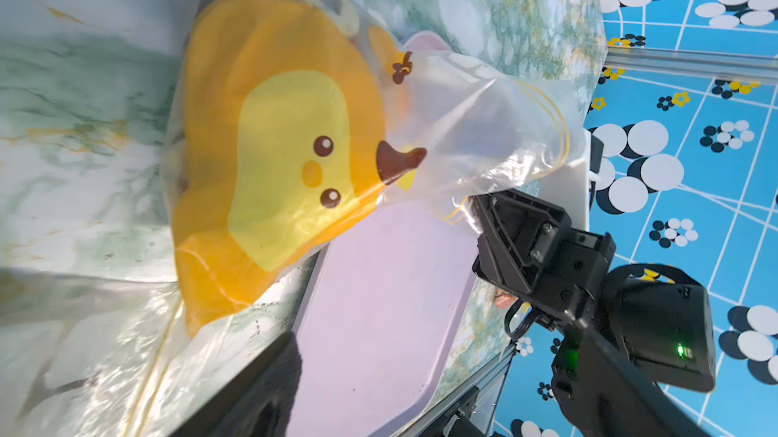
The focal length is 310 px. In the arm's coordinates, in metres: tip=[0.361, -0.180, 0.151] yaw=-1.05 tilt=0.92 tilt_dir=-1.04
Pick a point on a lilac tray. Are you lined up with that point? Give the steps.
Lilac tray: at (392, 279)
Going straight down, the gripper lands at: (234, 202)
Gap right in the picture ~ 0.110 m
Gap up in the picture ~ -0.134 m
Picture right, in the arm's axes = (cos(yaw), sin(yaw)) = (cos(-1.05), sin(-1.05)) = (0.498, -0.867)
Picture up, in the arm's axes = (-sin(yaw), cos(yaw)) = (0.867, 0.498)
Move = gap right * picture right + gap up * picture up = 0.110 * (0.498, -0.867) + (-0.134) * (0.867, 0.498) = (-0.061, -0.162) m
Goal = tip + move = (0.361, -0.180) + (-0.061, -0.162) = (0.300, -0.342) m
Distance to move = sqrt((-0.061)**2 + (-0.162)**2) = 0.173 m
Lined up (within 0.02 m)? 0.173 >= 0.02, so no
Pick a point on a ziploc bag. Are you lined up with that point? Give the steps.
Ziploc bag: at (321, 124)
Going straight down, the gripper lands at: (234, 202)
Gap right in the picture ~ 0.016 m
Gap up in the picture ~ 0.052 m
Picture right, in the arm's axes = (cos(yaw), sin(yaw)) = (cos(-1.05), sin(-1.05)) = (0.498, -0.867)
Picture up, in the arm's axes = (-sin(yaw), cos(yaw)) = (0.867, 0.498)
Move = gap right * picture right + gap up * picture up = 0.016 * (0.498, -0.867) + 0.052 * (0.867, 0.498) = (0.053, 0.012) m
Goal = tip + move = (0.361, -0.180) + (0.053, 0.012) = (0.414, -0.168) m
Distance to move = sqrt(0.053**2 + 0.012**2) = 0.054 m
Lined up (within 0.02 m)? 0.054 >= 0.02, so no
